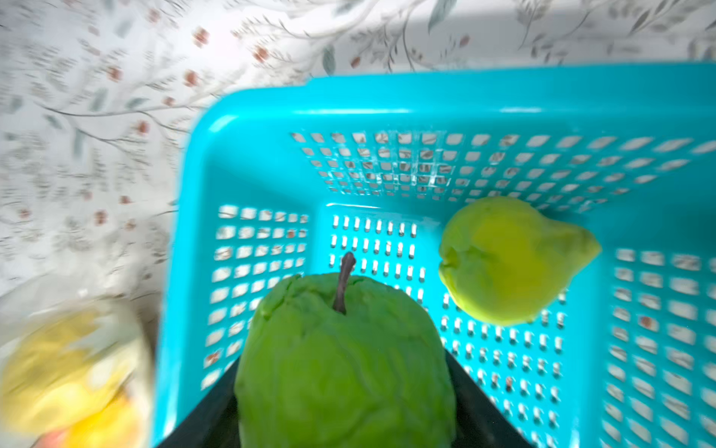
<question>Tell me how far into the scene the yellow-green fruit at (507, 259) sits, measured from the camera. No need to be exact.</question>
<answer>13 cm</answer>
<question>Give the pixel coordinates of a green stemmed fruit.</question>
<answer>(347, 358)</answer>
